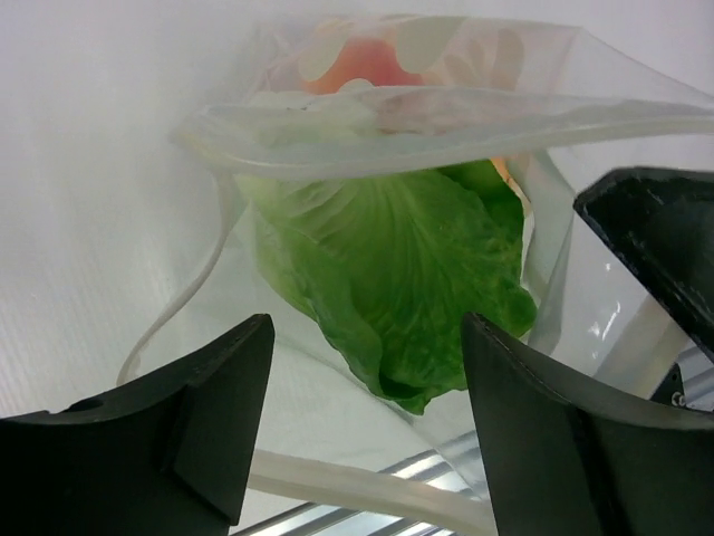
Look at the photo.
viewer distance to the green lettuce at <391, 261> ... 19 cm
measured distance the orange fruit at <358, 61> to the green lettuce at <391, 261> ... 18 cm
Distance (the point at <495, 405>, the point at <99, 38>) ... 29 cm
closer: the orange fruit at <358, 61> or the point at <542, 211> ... The orange fruit at <358, 61>
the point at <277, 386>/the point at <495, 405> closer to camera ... The point at <495, 405>
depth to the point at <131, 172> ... 26 cm
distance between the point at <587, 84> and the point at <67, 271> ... 41 cm
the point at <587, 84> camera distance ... 37 cm
